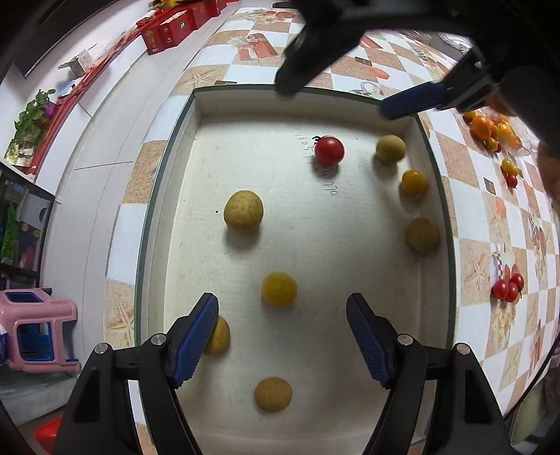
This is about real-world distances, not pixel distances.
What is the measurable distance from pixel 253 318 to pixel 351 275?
7.3 cm

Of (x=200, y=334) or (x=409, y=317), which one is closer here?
(x=200, y=334)

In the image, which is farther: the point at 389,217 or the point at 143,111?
the point at 143,111

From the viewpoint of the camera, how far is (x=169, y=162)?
134 mm

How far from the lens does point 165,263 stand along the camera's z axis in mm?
139

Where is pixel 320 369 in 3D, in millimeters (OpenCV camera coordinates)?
(26, 90, 128)

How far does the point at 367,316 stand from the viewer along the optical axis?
8.5cm

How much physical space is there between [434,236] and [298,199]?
4.24 inches

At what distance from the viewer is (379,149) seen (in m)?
0.154

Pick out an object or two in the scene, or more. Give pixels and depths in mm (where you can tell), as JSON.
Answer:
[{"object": "checkered tablecloth", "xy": [490, 224]}, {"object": "tray", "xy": [171, 148], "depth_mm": 134}, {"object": "red tomato", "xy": [329, 150], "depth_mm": 146}]

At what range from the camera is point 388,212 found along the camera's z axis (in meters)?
0.156

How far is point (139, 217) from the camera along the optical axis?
14.9 cm

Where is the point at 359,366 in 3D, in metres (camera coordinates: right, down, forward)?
(0.056, 0.092, 0.129)

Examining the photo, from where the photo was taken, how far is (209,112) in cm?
17.1

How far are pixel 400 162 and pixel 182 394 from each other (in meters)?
0.270

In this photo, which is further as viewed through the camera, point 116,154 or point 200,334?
point 116,154

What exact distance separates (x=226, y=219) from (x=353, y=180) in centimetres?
10.2

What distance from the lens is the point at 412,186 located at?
5.89 inches
